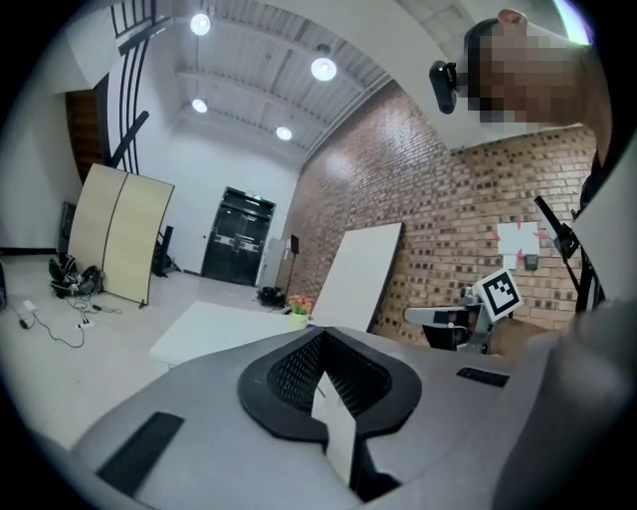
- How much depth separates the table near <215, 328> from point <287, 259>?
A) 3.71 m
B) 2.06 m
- A) 3.71 m
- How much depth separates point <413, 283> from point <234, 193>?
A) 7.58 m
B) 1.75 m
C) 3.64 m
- C) 3.64 m
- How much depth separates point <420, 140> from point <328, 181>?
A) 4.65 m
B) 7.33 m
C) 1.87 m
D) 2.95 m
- C) 1.87 m
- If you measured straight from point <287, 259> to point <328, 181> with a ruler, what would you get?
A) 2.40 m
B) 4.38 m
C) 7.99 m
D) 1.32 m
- A) 2.40 m
